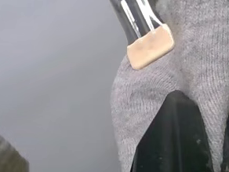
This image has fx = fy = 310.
Determine whether the ribbed light grey sock at [212, 34] is located at a distance greater than 20 centimetres from the camera.
=> No.
Determine whether the spot at [212, 5] is located at a distance greater than 4 centimetres from the camera.
=> Yes.
Determine whether the spot at [147, 145] is located at a distance greater than 2.8 centimetres from the camera.
=> Yes.
Determine whether the spot at [198, 64] is located at a distance greater than 5 centimetres from the camera.
=> Yes.
Determine whether the spot at [139, 104] is located at a distance greater than 5 centimetres from the camera.
=> Yes.
